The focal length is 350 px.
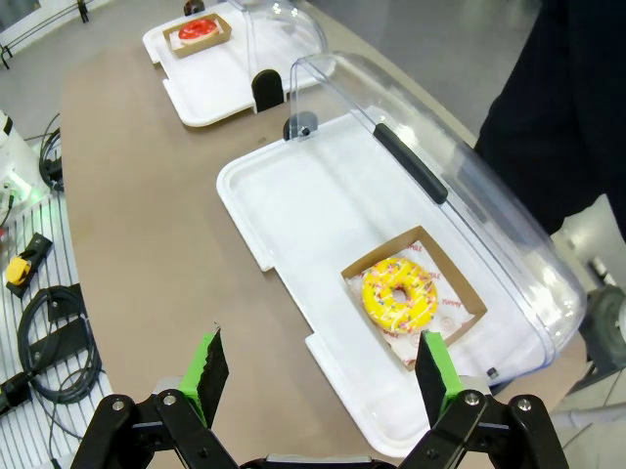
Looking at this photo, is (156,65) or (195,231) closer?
(195,231)

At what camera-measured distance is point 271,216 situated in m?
0.49

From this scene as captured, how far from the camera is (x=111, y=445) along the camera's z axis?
70 millimetres

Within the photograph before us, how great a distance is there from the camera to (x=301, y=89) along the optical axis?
435 mm

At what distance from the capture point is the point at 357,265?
433 millimetres

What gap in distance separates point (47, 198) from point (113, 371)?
556 millimetres

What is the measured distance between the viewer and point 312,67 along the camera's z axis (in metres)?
0.37

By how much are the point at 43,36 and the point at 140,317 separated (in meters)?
3.97

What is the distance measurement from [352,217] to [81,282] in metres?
0.41

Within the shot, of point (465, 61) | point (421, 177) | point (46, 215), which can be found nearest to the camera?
point (421, 177)

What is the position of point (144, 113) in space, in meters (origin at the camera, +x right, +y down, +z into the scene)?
(-0.328, -0.249, 0.603)

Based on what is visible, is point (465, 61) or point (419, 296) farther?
point (465, 61)

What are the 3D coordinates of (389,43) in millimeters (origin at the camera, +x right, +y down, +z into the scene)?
(534, -1392, 2174)

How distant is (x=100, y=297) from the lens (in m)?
0.43

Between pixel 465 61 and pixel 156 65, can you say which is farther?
pixel 465 61

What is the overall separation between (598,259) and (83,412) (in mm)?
2258

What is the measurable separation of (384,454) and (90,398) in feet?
1.63

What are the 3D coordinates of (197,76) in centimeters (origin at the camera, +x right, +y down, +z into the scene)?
(-23.7, -33.7, 64.2)

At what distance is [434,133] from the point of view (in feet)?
1.09

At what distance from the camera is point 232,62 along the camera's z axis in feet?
2.18

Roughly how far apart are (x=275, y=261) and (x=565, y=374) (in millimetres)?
442

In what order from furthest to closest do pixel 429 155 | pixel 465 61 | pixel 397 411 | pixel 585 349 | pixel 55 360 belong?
pixel 465 61, pixel 55 360, pixel 585 349, pixel 397 411, pixel 429 155

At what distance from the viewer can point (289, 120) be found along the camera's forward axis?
0.49 meters
